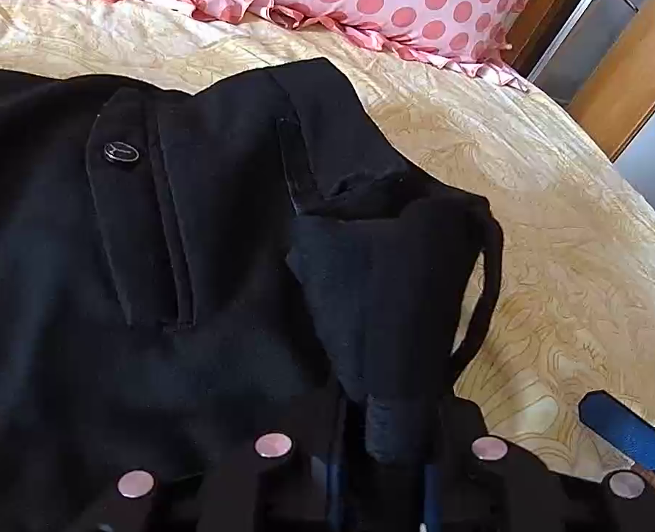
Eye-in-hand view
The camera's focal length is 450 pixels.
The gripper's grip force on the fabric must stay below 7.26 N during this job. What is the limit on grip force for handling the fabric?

The grip force must stay below 7.26 N.

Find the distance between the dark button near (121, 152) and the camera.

0.153 metres

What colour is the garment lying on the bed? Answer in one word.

Black

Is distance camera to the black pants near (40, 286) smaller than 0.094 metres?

no

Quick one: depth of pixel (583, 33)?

1.250 metres

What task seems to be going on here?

The gripper seems to be handling or folding a garment on a bed.

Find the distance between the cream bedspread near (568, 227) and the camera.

0.346 metres

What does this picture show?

A gripper is at a dark garment with a button, laid on a patterned cream bedspread with a pink polka-dot item behind it.

